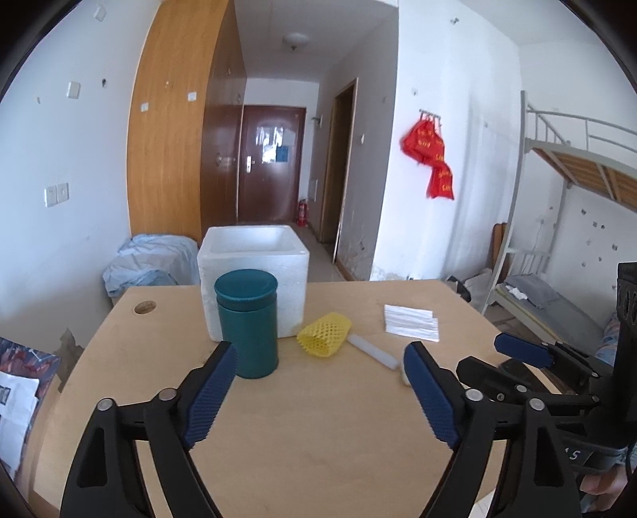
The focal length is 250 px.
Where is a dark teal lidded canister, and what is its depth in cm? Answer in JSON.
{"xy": [247, 322], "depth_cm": 29.9}
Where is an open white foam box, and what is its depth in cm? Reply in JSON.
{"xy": [292, 287], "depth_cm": 39.4}
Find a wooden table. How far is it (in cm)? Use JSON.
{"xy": [318, 418], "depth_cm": 29.3}
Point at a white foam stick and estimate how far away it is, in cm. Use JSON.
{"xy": [373, 352], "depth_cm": 41.5}
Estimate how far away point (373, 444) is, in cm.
25.6
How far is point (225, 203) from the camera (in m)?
2.598
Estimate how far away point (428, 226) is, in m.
1.827
